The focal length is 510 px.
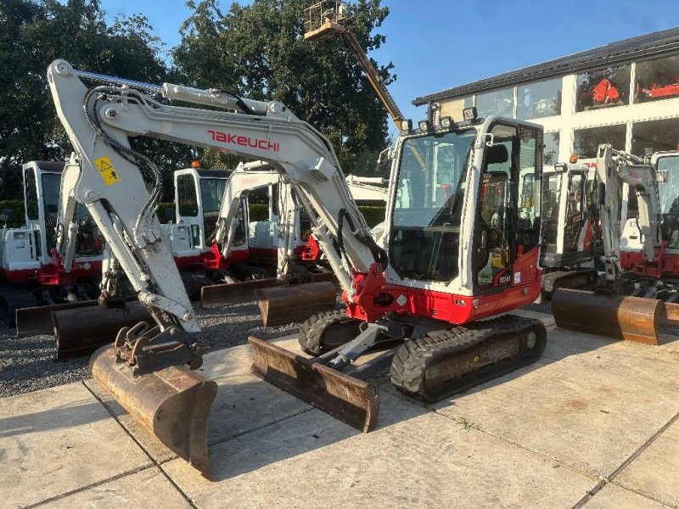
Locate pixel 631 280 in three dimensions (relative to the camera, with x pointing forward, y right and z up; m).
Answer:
(9.12, 5.26, -0.47)

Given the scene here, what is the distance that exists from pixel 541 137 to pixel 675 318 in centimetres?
346

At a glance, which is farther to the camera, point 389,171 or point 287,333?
point 287,333

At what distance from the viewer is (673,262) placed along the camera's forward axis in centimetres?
897

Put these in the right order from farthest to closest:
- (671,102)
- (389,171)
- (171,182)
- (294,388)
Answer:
(171,182) → (671,102) → (389,171) → (294,388)

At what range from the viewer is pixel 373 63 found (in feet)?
79.2

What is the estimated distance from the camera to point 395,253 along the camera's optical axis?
18.2ft

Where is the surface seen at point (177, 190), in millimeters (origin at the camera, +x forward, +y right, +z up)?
(11344, -3618, 1434)

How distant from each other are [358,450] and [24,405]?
128 inches

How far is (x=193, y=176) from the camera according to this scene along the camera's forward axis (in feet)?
35.8

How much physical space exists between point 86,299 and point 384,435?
6615 millimetres

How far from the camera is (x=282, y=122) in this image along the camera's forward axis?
4500 millimetres

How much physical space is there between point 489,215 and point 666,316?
382 cm

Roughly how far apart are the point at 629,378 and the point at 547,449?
2068 millimetres

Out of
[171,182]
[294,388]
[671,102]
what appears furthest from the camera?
[171,182]

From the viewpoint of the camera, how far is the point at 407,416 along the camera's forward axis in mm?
4445

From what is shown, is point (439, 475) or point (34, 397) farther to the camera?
point (34, 397)

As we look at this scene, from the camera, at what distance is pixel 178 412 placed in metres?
3.47

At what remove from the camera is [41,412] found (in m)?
4.61

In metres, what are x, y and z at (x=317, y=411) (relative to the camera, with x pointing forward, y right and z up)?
(4.54, -0.20, -1.40)

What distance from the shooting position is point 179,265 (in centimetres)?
1043

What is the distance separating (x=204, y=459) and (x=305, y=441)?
0.84m

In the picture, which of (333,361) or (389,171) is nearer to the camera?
(333,361)
